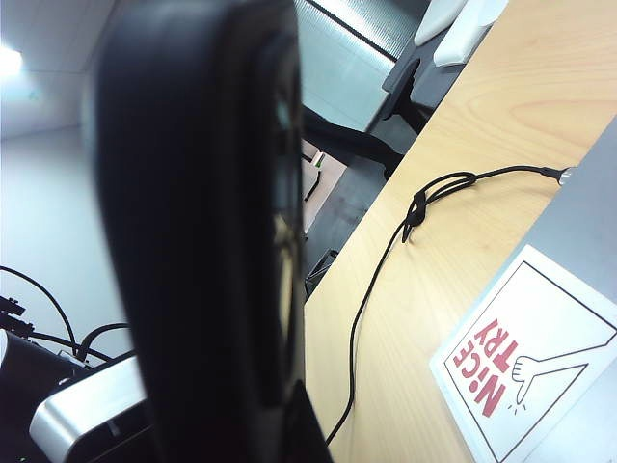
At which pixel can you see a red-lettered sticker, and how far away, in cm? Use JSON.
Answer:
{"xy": [525, 358], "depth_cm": 20.9}

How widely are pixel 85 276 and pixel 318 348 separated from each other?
304.5 centimetres

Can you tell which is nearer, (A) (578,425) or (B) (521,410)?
(A) (578,425)

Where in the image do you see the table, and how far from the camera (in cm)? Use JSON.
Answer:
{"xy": [501, 107], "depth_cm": 42.3}

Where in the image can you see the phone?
(207, 222)

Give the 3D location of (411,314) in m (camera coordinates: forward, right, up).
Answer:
(0.374, 0.083, -0.072)

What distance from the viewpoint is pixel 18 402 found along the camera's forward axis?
23.3cm

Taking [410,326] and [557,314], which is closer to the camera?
[557,314]

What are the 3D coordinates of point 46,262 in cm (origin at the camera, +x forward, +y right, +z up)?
(300.5, -182.2, -22.4)

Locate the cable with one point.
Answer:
(383, 259)

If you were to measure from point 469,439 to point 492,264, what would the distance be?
0.130 meters

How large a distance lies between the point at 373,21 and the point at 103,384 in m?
4.854

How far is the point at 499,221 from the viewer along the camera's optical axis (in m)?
0.327

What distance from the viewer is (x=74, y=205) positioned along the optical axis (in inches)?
140.52

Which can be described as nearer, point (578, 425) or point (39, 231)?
point (578, 425)

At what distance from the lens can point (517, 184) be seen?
1.085 feet

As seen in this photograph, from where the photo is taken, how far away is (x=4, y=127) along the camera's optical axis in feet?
11.847

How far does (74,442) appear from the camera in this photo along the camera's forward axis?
0.161m

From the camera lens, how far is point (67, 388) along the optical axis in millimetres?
172

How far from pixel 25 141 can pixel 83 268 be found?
4.996 feet

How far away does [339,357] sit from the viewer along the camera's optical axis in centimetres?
46.3
